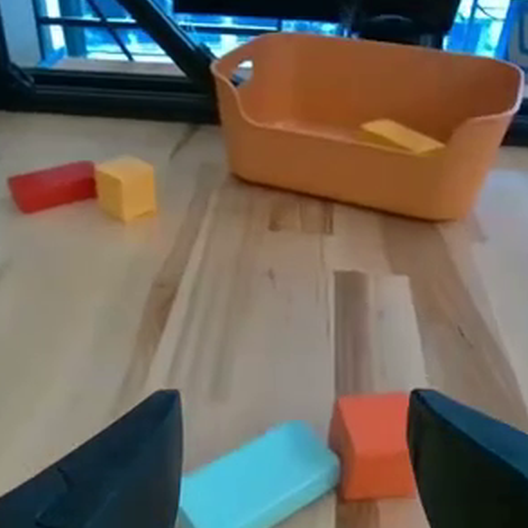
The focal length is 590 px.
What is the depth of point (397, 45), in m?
0.457
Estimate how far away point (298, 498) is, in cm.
21.5
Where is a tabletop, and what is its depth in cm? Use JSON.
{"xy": [254, 274], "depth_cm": 34.4}
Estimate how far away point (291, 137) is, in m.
0.390
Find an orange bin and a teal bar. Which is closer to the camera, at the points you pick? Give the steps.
Orange bin: at (368, 98), depth ≈ 48.7 cm
Teal bar: at (251, 489), depth ≈ 21.2 cm
Comparison: 21.2 < 48.7
Closer: teal bar
